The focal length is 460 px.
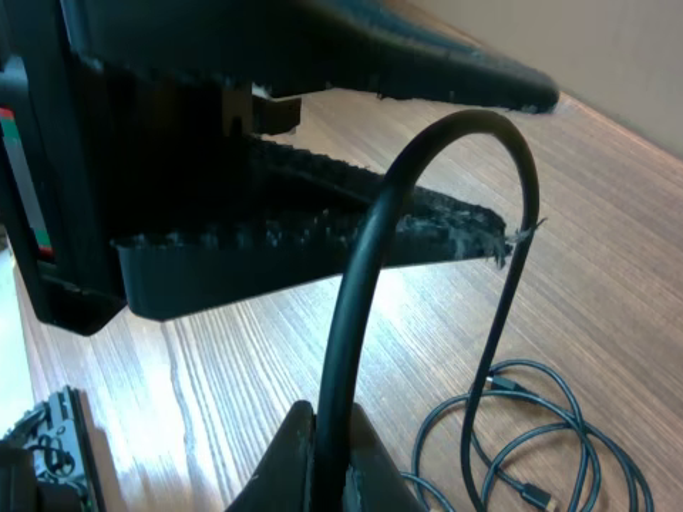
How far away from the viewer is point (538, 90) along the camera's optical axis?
90 millimetres

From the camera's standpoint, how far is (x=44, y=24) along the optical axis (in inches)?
2.70

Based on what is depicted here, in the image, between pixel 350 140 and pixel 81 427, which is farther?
pixel 350 140

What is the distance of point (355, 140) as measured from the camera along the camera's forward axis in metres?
0.666

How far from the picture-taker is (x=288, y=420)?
0.268ft

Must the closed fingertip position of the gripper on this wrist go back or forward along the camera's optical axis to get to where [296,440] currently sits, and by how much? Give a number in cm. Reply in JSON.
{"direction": "back", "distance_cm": 2.1}

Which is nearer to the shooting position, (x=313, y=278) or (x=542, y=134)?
(x=313, y=278)

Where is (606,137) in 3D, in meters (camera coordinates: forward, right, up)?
(0.568, 0.324, 0.145)

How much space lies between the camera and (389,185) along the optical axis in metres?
0.090

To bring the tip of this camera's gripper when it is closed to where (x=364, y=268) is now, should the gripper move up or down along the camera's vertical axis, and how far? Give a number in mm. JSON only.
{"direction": "up", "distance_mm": 32}

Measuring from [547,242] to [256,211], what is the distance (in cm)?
47.2

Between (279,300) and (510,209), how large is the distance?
293 millimetres

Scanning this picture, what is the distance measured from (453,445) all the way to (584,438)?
4.38 inches

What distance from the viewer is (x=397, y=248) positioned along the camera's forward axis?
9.7 cm

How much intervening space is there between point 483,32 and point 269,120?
63.7 cm

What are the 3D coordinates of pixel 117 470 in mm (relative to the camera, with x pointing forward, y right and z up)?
(490, -242, -232)

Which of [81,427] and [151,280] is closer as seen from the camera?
[151,280]

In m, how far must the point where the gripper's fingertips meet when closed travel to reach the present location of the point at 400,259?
0.037

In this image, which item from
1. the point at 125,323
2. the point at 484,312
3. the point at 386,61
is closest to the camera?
the point at 386,61

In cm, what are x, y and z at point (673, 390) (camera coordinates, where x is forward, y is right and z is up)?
(41.2, 29.4, -11.9)

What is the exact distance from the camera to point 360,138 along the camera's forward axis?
0.665 m

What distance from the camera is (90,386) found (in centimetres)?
55.2

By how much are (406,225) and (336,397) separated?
3.9 centimetres

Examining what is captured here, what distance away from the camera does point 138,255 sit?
9.1 centimetres

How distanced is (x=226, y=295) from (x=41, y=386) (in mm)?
608

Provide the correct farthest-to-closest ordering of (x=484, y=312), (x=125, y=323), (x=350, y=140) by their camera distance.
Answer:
(x=350, y=140), (x=125, y=323), (x=484, y=312)

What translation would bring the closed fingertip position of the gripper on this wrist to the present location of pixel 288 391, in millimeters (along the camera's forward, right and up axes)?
(398, -55, -111)
